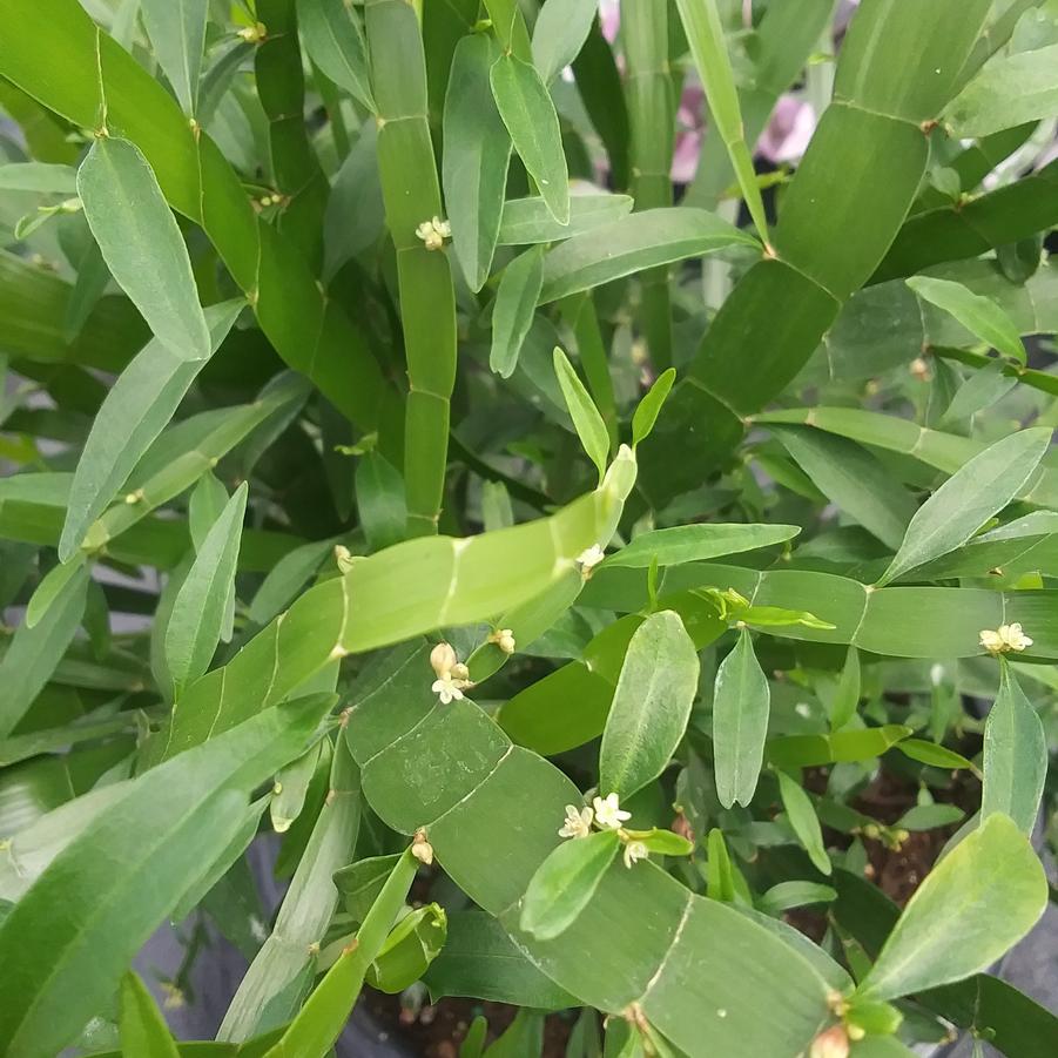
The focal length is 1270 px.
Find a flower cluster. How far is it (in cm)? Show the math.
Pixel: (604, 821)
Endpoints: (566, 806), (648, 850)
Apparent size = sqrt((648 - 566)^2 + (850 - 806)^2) = 93 px
Physical size ≈ 1.7 cm
Distance = focal length * physical size / apparent size = 1270 * 1.7 / 93 = 23.2 cm
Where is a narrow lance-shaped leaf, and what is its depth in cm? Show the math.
Pixel: (132, 425)
Endpoints: (59, 557), (233, 301)
Apparent size = sqrt((233 - 59)^2 + (557 - 301)^2) = 310 px
Physical size ≈ 6.8 cm
Distance = focal length * physical size / apparent size = 1270 * 6.8 / 310 = 27.9 cm
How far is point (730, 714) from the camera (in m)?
0.26
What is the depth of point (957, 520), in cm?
26.0
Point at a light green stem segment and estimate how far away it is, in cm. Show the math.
Pixel: (393, 606)
Endpoints: (143, 754), (633, 483)
Apparent size = sqrt((633 - 143)^2 + (754 - 483)^2) = 560 px
Physical size ≈ 9.2 cm
Distance = focal length * physical size / apparent size = 1270 * 9.2 / 560 = 20.9 cm
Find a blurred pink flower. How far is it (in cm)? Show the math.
Pixel: (787, 130)
Endpoints: (772, 162), (802, 101)
Apparent size = sqrt((802 - 772)^2 + (162 - 101)^2) = 68 px
Physical size ≈ 3.4 cm
Distance = focal length * physical size / apparent size = 1270 * 3.4 / 68 = 63.5 cm
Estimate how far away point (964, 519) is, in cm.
25.9
